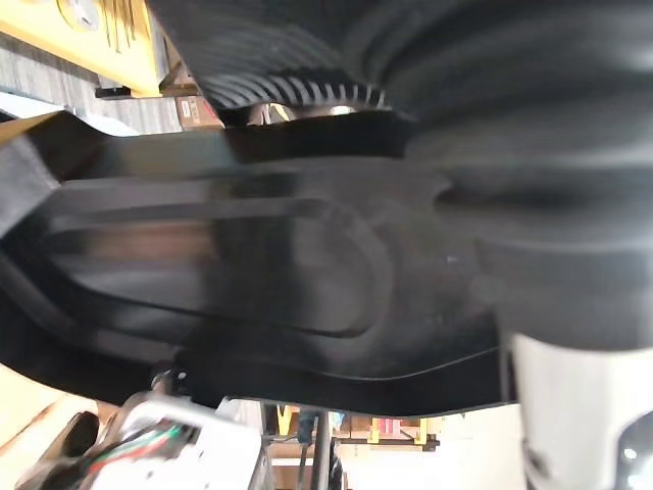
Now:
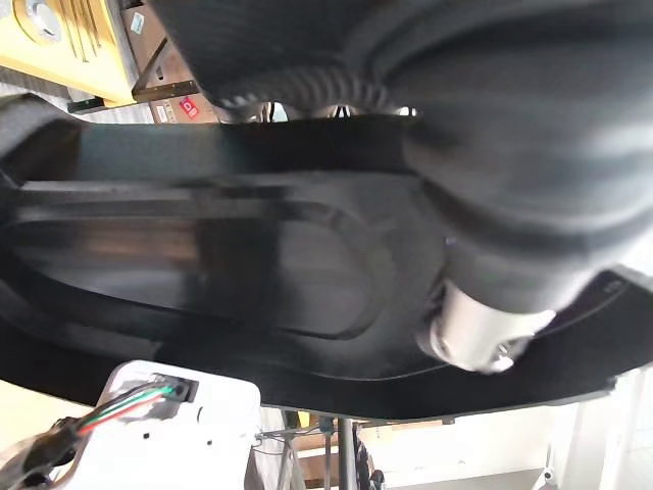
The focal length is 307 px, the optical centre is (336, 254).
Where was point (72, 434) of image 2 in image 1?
moved
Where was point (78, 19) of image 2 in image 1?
[117, 12]
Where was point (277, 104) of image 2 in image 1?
on the gripper
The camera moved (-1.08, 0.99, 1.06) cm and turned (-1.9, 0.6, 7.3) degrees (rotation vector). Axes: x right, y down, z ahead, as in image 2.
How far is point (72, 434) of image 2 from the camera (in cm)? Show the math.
Match in image 1: it moved, so can't triangulate
Depth by eye ≈ 11.5 cm
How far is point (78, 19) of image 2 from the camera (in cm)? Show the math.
Match in image 1: (117, 12)
Lens distortion: small
With the camera's turn undone = (117, 12) rotated by (1.9, -0.6, -7.3) degrees = (76, 24)
Shift in y = 24 − 19 = 5 px, too small to triangulate
Depth by eye ≈ 82.0 cm
